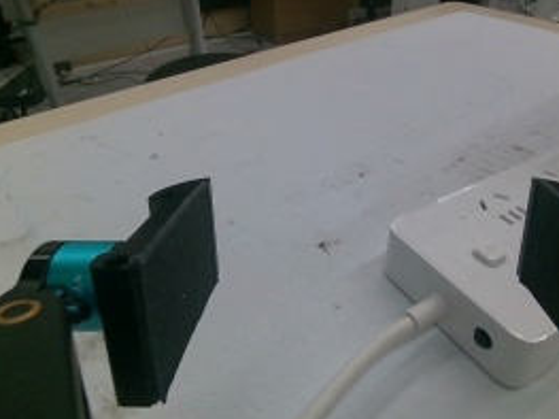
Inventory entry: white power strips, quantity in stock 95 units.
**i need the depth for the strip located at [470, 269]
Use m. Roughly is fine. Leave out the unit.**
0.19

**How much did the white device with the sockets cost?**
Can't tell from the photo.

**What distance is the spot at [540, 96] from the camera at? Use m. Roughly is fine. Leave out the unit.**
0.40

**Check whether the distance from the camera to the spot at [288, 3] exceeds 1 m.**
Yes.

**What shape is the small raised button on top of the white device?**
It is a rounded rectangle.

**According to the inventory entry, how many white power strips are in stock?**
95 units

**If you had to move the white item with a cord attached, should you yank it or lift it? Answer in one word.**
Lift

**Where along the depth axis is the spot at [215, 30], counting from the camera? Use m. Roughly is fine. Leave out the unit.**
2.68

